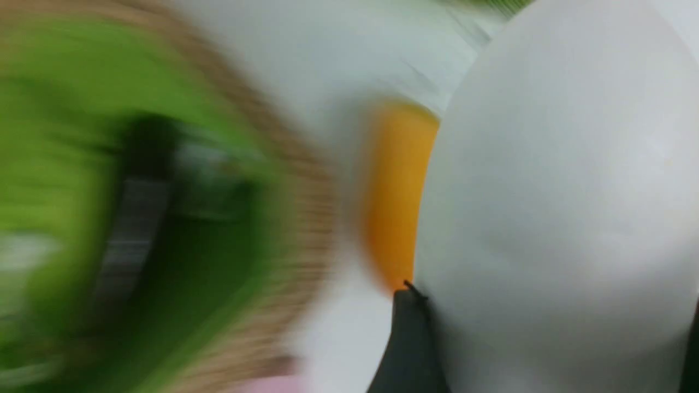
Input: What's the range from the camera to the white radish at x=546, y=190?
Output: The white radish at x=546, y=190 sits about 87 mm away.
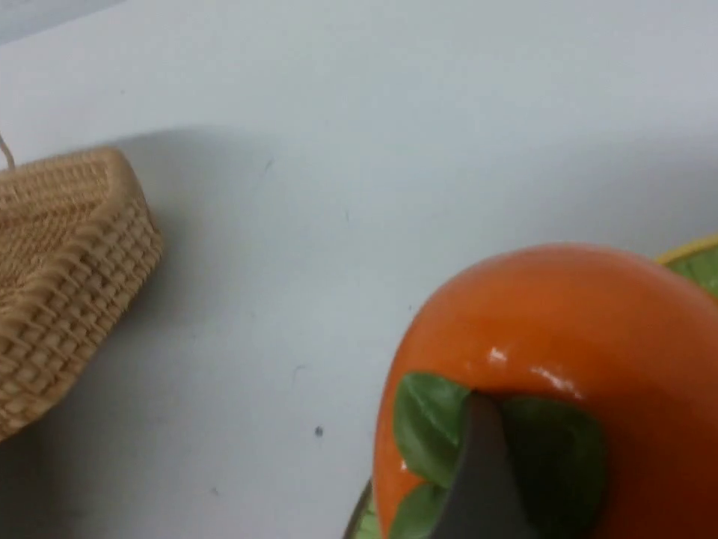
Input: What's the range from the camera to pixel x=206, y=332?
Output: Pixel x=206, y=332 sits about 290 mm away.
